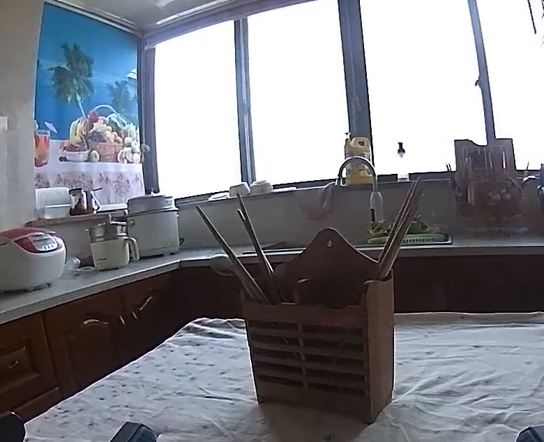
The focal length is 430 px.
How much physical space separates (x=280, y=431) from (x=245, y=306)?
0.450 feet

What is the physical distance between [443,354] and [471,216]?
1.329 metres

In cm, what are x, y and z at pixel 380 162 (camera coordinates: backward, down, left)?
(-215.1, -31.0, -54.5)

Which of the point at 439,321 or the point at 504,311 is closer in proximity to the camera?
the point at 439,321

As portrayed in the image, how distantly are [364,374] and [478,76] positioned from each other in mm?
2039

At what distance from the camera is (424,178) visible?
200.2 centimetres

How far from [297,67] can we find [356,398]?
2.238 meters

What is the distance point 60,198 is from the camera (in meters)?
1.905

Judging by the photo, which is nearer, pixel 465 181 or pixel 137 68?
pixel 465 181

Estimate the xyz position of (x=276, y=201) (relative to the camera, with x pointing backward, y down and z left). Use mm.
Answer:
(-2189, -99, -22)

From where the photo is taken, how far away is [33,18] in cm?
169.0

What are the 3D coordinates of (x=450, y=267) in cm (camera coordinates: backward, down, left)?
(-134.0, 14.2, -59.1)

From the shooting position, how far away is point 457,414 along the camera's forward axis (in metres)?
0.358

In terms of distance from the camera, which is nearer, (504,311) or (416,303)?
(504,311)

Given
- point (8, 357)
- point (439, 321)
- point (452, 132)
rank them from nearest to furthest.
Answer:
point (439, 321) < point (8, 357) < point (452, 132)

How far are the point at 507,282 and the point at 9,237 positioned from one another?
1.697 metres

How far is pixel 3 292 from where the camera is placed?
4.340ft

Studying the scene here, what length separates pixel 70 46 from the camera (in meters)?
2.069

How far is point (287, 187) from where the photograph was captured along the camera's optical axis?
7.692 feet

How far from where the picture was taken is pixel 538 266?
3.971 ft

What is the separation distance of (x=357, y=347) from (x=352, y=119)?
1972mm

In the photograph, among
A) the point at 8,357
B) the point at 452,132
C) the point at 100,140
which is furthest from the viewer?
the point at 100,140

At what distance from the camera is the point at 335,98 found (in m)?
2.270
